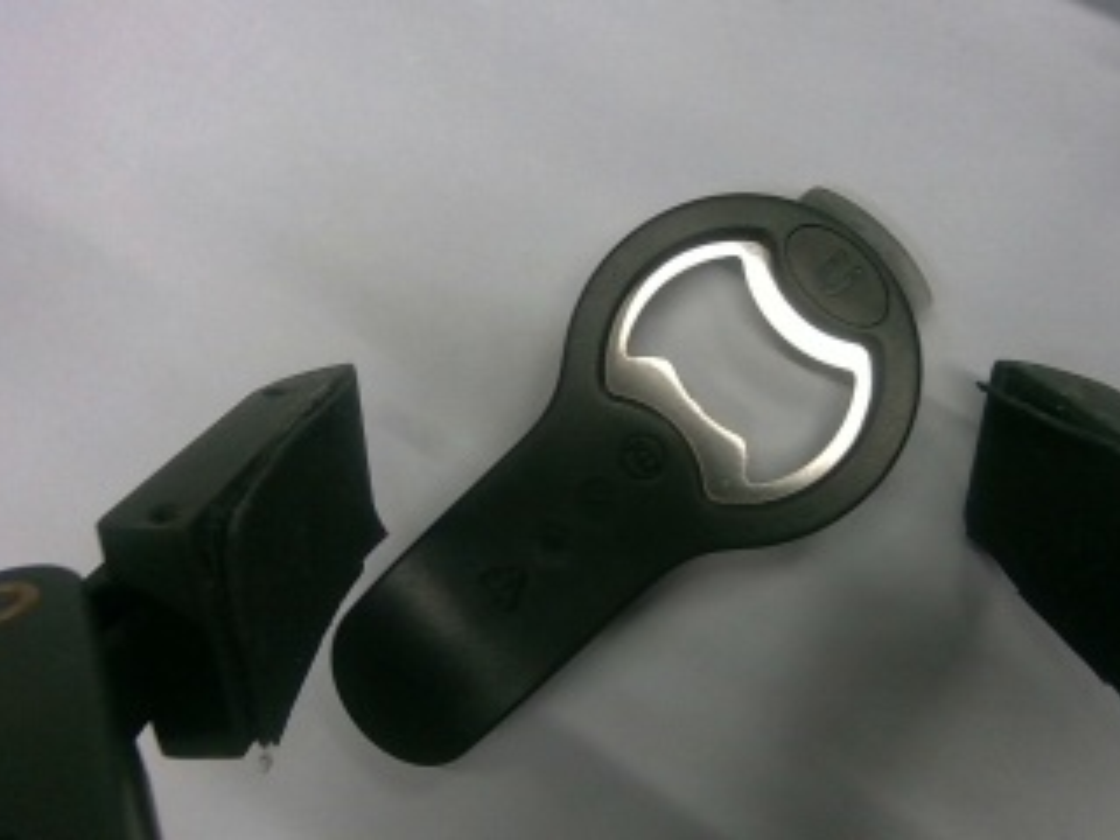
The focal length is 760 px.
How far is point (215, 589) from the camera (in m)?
0.064
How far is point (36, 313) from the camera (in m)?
0.128
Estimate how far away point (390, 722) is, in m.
0.106
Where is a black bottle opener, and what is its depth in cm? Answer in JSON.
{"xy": [617, 495], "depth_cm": 10.0}
